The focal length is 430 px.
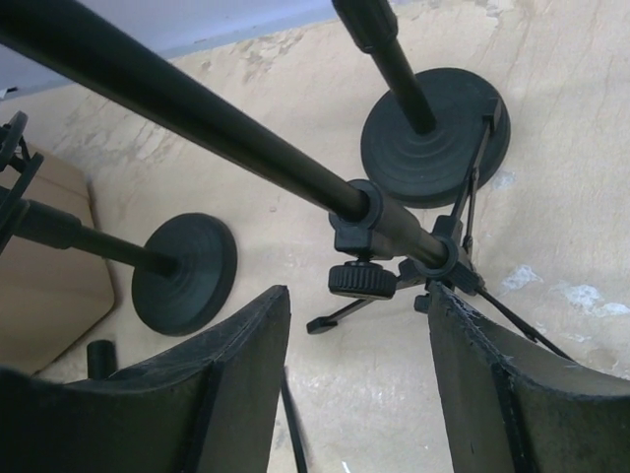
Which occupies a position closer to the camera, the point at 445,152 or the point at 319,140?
the point at 445,152

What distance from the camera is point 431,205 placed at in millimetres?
291

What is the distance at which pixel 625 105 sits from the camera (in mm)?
249

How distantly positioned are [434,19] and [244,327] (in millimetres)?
339

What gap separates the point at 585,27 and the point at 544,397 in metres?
0.32

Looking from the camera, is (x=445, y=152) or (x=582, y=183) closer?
(x=582, y=183)

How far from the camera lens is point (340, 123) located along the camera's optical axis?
363mm

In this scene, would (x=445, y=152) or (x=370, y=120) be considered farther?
(x=370, y=120)

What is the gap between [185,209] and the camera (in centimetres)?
42.4

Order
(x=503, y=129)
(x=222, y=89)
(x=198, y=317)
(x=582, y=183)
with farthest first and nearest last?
1. (x=222, y=89)
2. (x=198, y=317)
3. (x=503, y=129)
4. (x=582, y=183)

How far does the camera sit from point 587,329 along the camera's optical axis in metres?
0.22

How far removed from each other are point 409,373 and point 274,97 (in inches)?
11.15

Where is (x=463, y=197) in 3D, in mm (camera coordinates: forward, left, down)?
(261, -93, -24)

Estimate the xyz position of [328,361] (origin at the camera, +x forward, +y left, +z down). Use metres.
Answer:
(0.296, -0.010, 0.087)

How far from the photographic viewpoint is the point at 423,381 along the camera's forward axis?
0.849 ft

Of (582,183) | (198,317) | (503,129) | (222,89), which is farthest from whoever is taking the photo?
(222,89)

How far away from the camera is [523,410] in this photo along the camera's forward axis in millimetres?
66

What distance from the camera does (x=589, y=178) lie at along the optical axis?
0.25 m

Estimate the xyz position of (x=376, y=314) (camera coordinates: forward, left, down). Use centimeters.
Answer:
(28.9, -4.2, 5.4)

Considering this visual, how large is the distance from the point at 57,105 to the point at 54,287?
37.0cm

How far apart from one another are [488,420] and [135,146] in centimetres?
50.1

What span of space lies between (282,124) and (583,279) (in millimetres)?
278

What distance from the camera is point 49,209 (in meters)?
0.29
